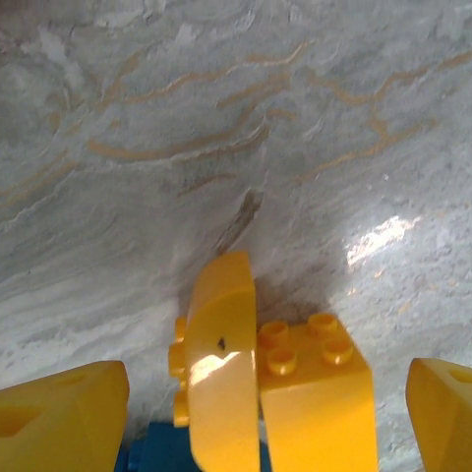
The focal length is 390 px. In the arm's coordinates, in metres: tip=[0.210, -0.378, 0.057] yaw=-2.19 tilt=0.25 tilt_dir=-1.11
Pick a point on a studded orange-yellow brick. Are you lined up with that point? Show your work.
Studded orange-yellow brick: at (320, 393)
Spot straight below the gripper: (262, 365)
Error right in the image ≈ 0.015 m
Error up in the image ≈ -0.011 m
Image right, in the arm's axes = (cos(yaw), sin(yaw)) = (cos(-2.19), sin(-2.19)) = (-0.580, -0.814)
Image up, in the arm's axes = (-sin(yaw), cos(yaw)) = (0.814, -0.580)
Move = error right * image right + error up * image up = 0.015 * (-0.580, -0.814) + (-0.011) * (0.814, -0.580) = (-0.018, -0.006) m
Goal = tip + move = (0.210, -0.378) + (-0.018, -0.006) = (0.192, -0.384) m
Length of the move = sqrt((-0.018)^2 + (-0.006)^2) = 0.019 m
Lined up (within 0.02 m)? 0.019 < 0.02, so yes
